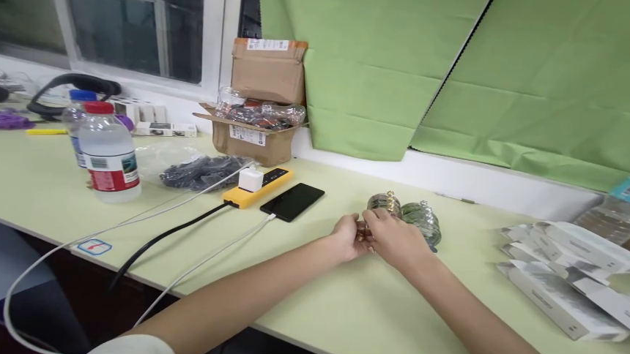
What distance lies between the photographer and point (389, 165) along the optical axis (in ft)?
2.361

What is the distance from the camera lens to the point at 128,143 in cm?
38.0

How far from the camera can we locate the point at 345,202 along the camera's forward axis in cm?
55.4

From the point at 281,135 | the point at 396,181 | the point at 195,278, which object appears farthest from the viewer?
the point at 396,181

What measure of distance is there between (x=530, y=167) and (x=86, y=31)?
69.26 inches

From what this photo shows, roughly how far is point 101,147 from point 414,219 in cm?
57.6

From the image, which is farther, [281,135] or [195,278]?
[281,135]

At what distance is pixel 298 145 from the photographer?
75.4cm

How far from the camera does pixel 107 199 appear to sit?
1.443ft

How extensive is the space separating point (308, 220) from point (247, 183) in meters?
0.160

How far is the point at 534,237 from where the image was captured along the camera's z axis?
0.533 meters

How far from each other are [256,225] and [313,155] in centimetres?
38.7

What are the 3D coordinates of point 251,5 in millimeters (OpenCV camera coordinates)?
(-240, -856, 780)

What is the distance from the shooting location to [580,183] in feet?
2.283

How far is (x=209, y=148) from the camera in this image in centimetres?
70.1

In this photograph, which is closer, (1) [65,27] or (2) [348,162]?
(2) [348,162]

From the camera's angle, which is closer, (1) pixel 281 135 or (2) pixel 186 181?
(2) pixel 186 181

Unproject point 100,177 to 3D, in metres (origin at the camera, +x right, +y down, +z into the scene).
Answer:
(-0.352, -0.001, 0.385)

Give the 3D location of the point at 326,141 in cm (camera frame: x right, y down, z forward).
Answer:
(3.7, -14.9, 70.5)

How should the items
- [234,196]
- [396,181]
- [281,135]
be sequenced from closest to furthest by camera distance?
[234,196] < [281,135] < [396,181]

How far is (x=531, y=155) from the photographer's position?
0.709 metres

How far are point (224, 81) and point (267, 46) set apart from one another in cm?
28.4

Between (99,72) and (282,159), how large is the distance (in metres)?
0.945
